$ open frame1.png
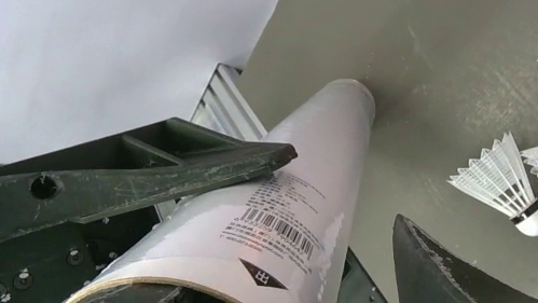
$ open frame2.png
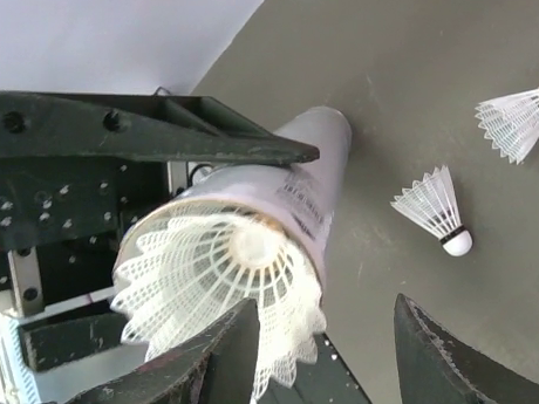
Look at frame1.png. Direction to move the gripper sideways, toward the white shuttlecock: right.
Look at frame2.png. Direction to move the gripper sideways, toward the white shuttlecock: right.
